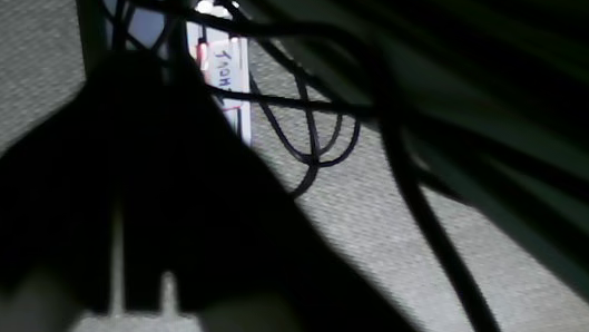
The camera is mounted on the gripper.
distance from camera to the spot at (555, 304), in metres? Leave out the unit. 1.11
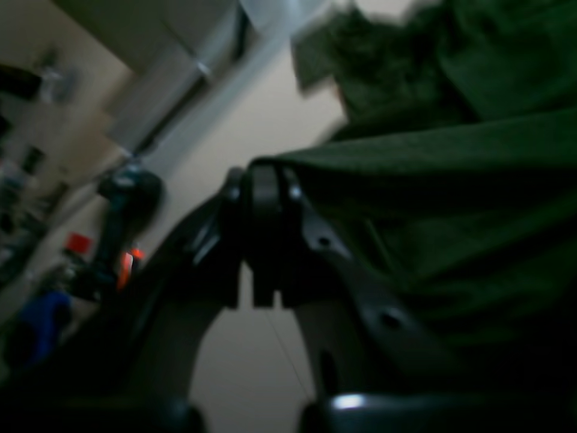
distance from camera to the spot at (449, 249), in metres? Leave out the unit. 0.26
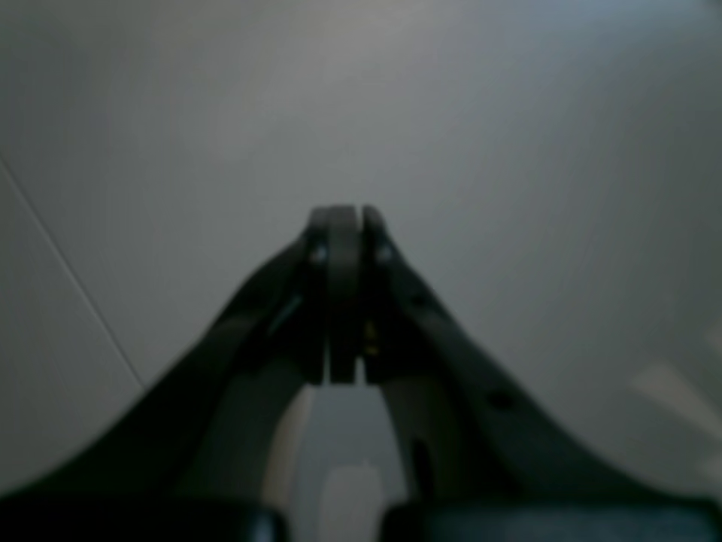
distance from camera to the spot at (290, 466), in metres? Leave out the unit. 0.15
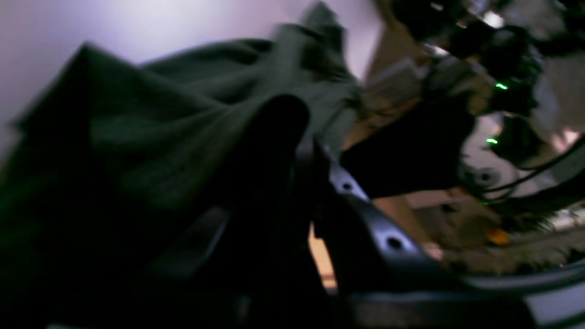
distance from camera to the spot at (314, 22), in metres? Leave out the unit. 0.37
